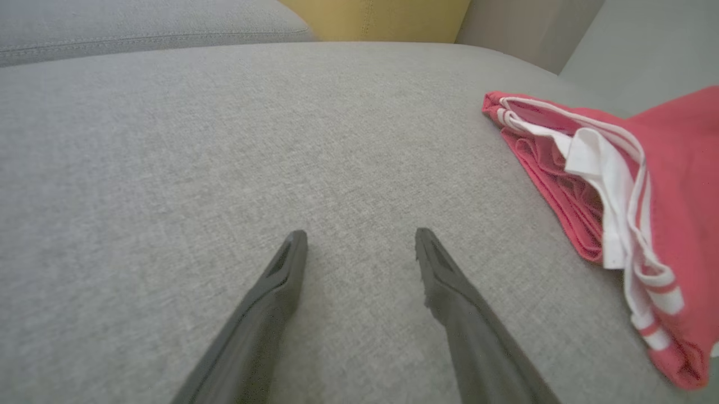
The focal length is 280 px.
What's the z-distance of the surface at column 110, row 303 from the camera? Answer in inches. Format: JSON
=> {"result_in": 3.2}
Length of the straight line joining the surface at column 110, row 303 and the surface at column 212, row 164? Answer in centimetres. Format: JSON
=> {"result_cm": 6.9}
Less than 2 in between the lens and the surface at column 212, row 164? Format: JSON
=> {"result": false}
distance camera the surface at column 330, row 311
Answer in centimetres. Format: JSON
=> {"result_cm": 9.4}
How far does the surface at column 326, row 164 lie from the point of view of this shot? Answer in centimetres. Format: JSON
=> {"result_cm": 14.3}
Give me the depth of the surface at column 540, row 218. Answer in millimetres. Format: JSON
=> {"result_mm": 150}
